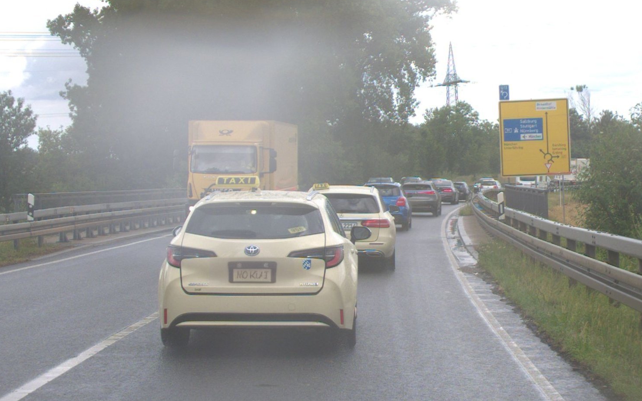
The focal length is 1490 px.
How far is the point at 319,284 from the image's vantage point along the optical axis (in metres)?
12.4

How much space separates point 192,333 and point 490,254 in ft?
60.5

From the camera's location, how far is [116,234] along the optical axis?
128 feet

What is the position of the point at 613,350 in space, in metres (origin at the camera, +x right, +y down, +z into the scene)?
(2.48, 1.27, 12.57)

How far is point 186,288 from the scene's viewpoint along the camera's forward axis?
41.0ft

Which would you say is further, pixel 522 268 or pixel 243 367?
pixel 522 268

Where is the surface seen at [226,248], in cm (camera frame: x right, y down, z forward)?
(-78, 40, 1246)

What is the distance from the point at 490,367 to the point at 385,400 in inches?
93.7

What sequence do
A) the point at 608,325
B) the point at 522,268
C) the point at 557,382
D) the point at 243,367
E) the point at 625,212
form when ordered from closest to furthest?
the point at 557,382 → the point at 243,367 → the point at 608,325 → the point at 522,268 → the point at 625,212

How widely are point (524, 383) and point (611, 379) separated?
2.10 feet

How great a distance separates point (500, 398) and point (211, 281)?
116 inches

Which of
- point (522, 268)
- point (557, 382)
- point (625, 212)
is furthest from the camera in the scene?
point (625, 212)

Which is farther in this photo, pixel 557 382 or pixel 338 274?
pixel 338 274

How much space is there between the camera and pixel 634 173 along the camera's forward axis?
27361mm

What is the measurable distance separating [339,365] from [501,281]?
10675 millimetres

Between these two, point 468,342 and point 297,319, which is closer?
point 297,319

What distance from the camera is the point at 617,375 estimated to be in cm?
1103

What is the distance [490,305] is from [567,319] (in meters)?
3.59

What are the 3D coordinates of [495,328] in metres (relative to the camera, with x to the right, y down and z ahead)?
(1.84, 1.34, 15.60)

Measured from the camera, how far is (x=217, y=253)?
12469mm

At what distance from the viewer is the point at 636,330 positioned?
12.8 m

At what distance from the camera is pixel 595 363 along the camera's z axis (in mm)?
12074

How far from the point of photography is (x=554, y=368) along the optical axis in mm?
12089
